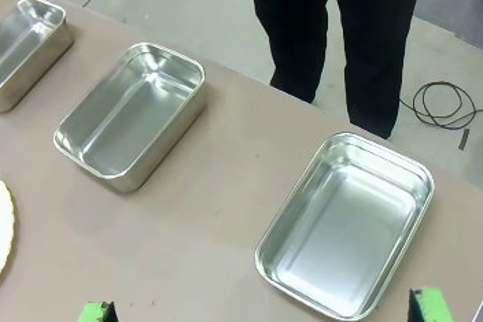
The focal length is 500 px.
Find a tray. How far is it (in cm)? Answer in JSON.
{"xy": [140, 110], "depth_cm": 63.8}
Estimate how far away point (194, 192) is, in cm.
57.5
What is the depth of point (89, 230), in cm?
57.2
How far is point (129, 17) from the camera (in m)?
2.038
